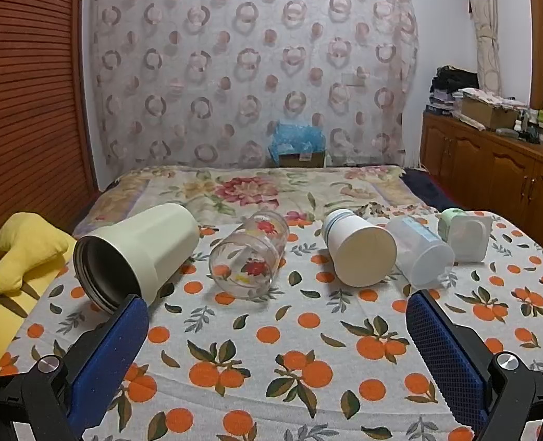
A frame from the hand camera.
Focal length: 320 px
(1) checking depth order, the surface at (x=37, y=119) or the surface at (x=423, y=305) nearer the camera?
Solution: the surface at (x=423, y=305)
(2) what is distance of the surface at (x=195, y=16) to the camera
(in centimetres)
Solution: around 179 cm
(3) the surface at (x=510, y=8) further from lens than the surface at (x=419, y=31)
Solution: nope
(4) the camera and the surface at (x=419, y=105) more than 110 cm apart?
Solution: yep
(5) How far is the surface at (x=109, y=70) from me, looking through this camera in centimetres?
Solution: around 188 cm
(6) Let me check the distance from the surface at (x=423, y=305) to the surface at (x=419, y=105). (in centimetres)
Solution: around 249 cm
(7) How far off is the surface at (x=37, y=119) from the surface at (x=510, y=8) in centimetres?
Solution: around 269 cm
